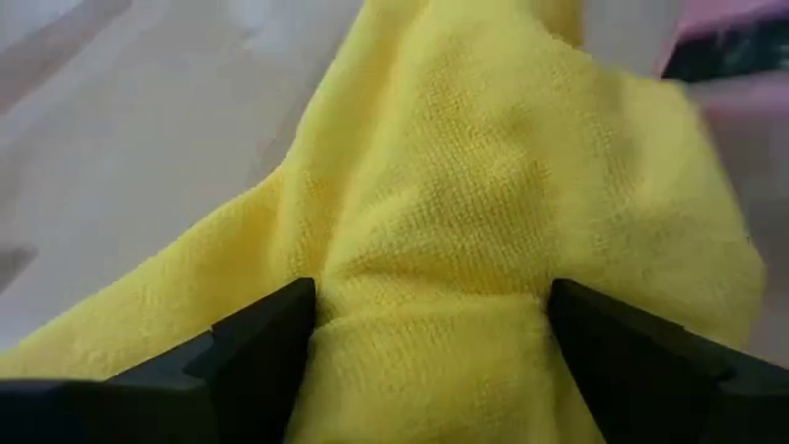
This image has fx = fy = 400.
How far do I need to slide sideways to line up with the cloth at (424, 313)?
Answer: left: 4 mm
